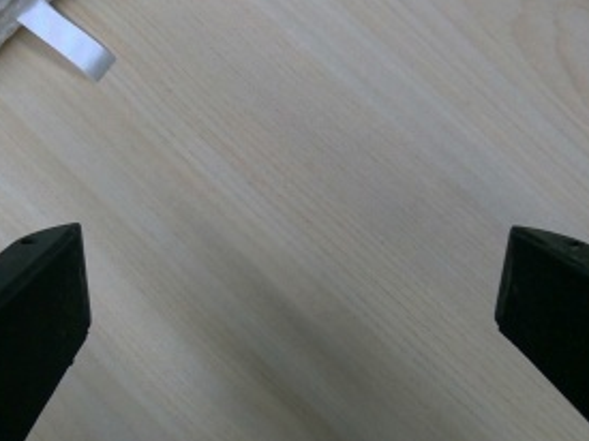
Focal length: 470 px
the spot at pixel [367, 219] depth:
5.8 inches
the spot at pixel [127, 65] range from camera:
5.9 inches
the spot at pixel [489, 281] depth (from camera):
5.8 inches
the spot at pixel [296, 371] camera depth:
5.6 inches
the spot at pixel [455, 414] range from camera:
5.6 inches
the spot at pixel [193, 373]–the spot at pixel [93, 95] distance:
3.7 inches
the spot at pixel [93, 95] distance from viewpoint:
5.8 inches
